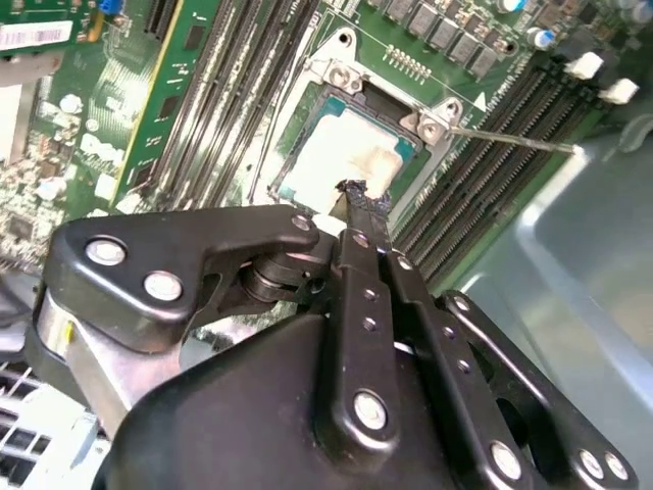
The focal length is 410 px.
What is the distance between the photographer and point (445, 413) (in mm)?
75

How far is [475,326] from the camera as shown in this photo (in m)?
0.110

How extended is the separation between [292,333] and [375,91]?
130mm

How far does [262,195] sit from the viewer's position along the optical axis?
198 millimetres

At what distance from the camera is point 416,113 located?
0.179 meters

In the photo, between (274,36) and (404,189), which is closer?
(274,36)

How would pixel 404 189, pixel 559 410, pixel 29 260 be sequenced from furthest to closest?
pixel 29 260 → pixel 404 189 → pixel 559 410

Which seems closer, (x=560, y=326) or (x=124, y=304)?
(x=124, y=304)

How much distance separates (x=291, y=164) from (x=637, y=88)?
155 millimetres

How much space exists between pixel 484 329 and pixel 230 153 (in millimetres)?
134

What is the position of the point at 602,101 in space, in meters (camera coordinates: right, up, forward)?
(0.120, 0.061, 0.173)

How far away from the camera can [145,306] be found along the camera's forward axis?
64mm

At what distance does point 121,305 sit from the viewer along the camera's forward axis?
63 millimetres

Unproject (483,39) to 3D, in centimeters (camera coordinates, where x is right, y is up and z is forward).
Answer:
(6.5, 8.4, 16.5)

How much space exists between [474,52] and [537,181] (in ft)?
0.233

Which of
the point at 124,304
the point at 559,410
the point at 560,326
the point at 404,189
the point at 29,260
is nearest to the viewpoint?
the point at 124,304

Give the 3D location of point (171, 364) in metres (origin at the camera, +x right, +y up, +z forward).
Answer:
(-0.026, -0.021, 0.069)

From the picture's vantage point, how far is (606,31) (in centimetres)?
16.4

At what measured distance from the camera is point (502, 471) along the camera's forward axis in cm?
6.2

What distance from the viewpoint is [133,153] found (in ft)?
0.526

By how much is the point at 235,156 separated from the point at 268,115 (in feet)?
0.083

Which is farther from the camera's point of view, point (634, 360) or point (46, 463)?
point (46, 463)
